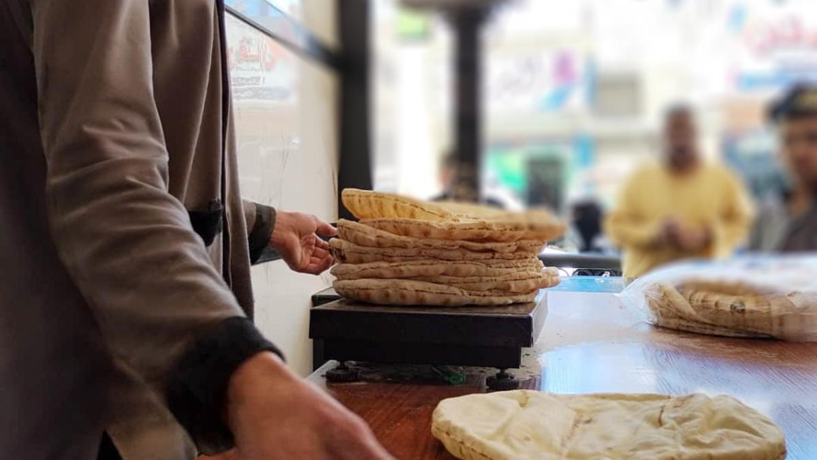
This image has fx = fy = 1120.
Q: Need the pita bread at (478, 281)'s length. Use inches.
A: 11
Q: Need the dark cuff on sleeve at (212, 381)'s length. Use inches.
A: 4
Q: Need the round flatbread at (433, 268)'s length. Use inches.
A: 11
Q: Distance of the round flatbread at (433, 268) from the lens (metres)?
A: 1.37
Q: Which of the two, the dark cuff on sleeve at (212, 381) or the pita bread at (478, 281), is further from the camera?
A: pita bread
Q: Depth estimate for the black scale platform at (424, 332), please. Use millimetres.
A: 1345
